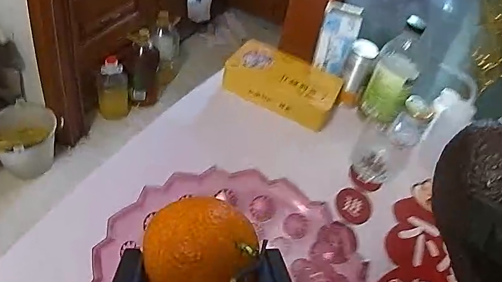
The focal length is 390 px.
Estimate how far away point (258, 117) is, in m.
0.601
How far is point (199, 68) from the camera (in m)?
1.886
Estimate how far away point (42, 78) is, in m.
1.275
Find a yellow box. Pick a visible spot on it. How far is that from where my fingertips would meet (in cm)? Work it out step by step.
Where the fingertips would meet: pixel (194, 264), depth: about 13.1 cm
Yellow box: pixel (273, 80), depth: about 59.3 cm
Forward = object depth - fingertip depth = 59.3 - 13.1 = 46.2 cm
Right of the fingertips: about 12.2 cm
Down from the fingertips: about -16.4 cm
Distance = sqrt(forward^2 + right^2 + down^2) = sqrt(46.2^2 + 12.2^2 + (-16.4)^2) = 50.5 cm
